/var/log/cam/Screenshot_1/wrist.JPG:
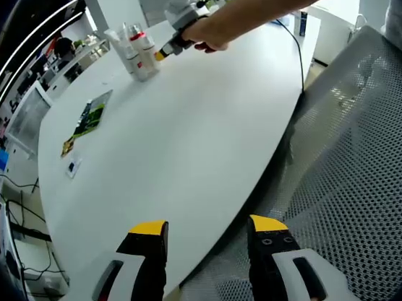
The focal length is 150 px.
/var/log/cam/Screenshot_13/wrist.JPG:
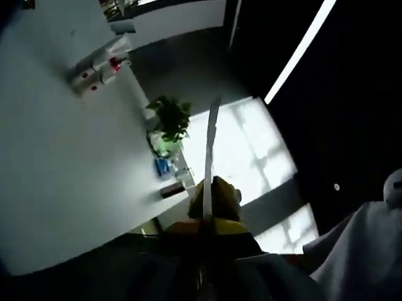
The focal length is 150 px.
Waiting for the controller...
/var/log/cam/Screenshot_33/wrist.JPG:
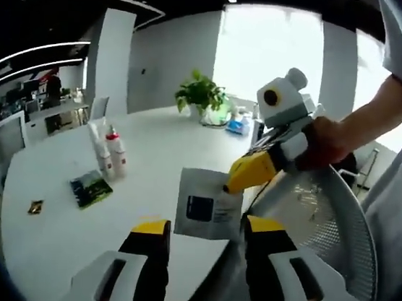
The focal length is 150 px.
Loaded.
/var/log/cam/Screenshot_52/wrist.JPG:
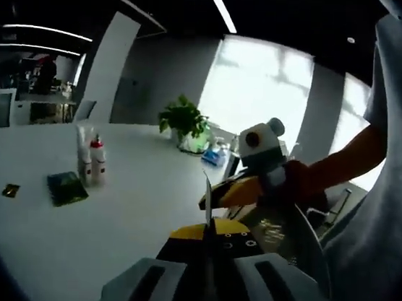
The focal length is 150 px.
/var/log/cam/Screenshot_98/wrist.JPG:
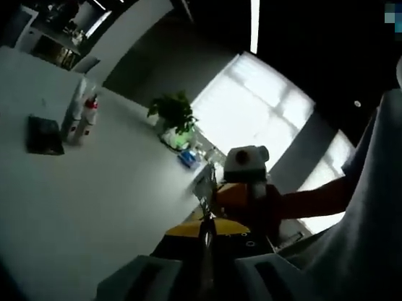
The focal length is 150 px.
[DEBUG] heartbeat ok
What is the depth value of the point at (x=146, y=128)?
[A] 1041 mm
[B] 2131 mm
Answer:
[A] 1041 mm
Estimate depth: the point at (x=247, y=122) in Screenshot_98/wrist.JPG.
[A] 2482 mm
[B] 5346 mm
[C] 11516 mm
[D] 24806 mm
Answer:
[A] 2482 mm
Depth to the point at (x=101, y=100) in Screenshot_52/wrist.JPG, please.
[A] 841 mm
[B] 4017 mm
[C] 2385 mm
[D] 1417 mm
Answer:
[C] 2385 mm
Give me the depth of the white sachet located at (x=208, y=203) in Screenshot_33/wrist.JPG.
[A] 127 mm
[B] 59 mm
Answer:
[A] 127 mm
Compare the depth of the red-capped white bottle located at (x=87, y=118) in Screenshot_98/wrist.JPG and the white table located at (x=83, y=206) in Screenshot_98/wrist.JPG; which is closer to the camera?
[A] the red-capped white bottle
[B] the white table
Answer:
[B] the white table
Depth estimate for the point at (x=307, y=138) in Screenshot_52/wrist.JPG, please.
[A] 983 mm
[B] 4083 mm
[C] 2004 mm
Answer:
[C] 2004 mm
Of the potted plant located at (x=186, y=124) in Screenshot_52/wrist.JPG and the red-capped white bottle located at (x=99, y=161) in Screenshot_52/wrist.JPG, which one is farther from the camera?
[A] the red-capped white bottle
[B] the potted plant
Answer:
[B] the potted plant
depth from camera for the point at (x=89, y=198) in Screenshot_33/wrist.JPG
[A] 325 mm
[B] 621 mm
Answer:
[A] 325 mm
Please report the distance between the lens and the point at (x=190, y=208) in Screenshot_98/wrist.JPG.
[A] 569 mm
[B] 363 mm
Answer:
[A] 569 mm
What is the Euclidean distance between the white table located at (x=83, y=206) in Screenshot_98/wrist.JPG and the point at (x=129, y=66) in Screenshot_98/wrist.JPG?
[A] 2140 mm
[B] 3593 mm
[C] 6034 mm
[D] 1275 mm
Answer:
[B] 3593 mm
